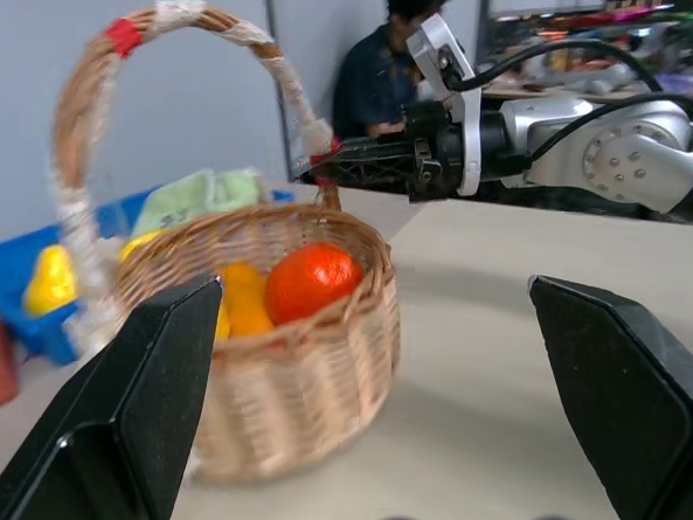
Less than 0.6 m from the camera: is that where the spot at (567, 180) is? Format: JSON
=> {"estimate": true}
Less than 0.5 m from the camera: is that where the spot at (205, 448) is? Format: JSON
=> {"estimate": true}
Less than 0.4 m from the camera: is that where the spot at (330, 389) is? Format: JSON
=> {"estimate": true}
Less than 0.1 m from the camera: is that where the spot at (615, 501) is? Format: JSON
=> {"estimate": true}
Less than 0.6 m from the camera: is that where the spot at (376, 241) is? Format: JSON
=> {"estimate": true}
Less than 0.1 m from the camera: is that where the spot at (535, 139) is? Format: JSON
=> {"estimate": false}
